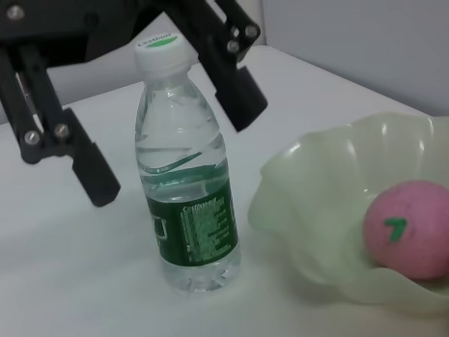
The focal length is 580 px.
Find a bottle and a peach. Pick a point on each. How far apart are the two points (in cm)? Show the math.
Bottle: pixel (188, 175), depth: about 37.2 cm
Peach: pixel (419, 229), depth: about 36.4 cm
Offset across the image: about 14.6 cm
Depth offset = 37.2 - 36.4 = 0.8 cm
Total distance = sqrt(offset across the image^2 + depth offset^2) = sqrt(14.6^2 + 0.8^2) = 14.6 cm
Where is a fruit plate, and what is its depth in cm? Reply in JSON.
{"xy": [339, 208], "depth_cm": 46.5}
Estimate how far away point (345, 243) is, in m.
0.435
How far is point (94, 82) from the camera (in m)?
0.845
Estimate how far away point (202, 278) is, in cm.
41.5
